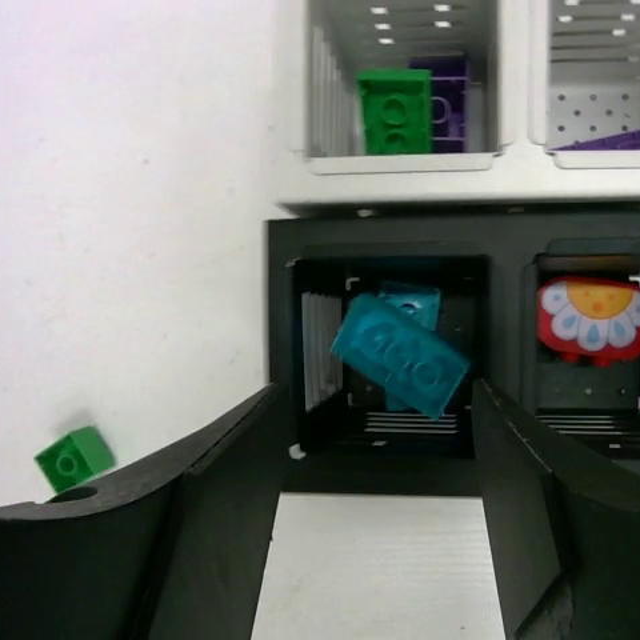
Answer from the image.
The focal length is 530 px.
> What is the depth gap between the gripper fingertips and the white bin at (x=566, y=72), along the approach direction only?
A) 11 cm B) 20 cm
B
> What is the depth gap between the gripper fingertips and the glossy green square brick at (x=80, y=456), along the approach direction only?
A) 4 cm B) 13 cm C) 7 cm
C
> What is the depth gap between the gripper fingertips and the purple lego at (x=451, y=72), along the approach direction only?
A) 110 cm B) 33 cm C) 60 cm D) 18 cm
D
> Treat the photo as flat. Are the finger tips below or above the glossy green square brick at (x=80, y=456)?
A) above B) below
A
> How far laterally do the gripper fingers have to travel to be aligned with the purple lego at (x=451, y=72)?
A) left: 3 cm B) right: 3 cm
B
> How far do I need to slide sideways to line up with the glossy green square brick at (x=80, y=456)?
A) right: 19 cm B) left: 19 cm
B
